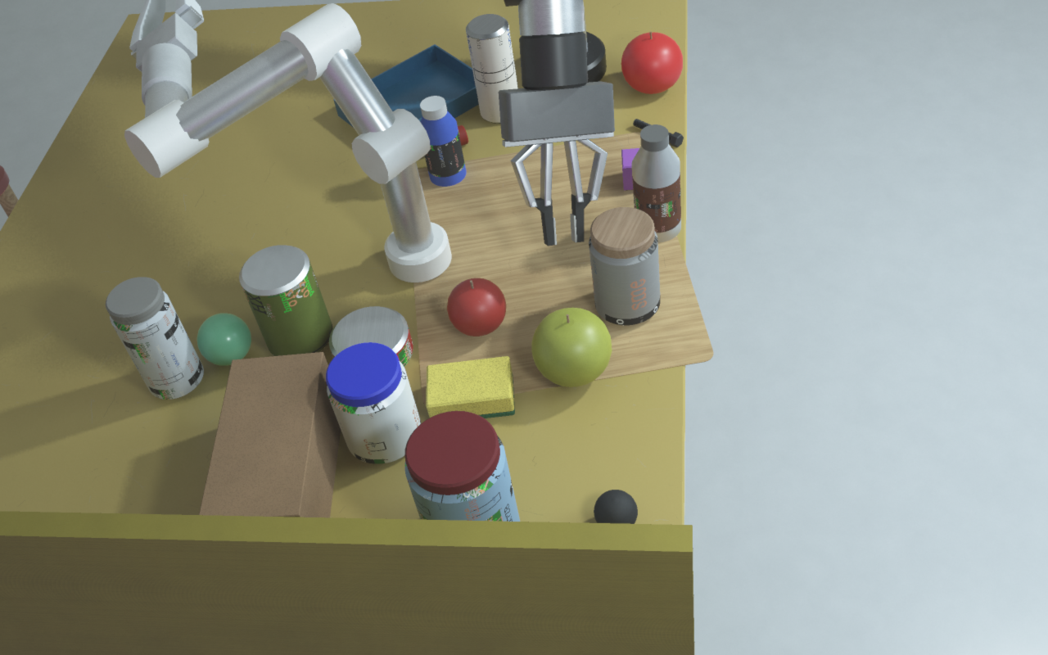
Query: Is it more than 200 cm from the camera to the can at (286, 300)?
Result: No.
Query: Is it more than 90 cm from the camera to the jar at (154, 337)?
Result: Yes.
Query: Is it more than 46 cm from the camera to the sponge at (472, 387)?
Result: Yes.
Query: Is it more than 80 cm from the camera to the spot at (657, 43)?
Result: Yes.
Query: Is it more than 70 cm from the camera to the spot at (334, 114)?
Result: Yes.
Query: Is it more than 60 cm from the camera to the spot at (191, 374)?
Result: Yes.
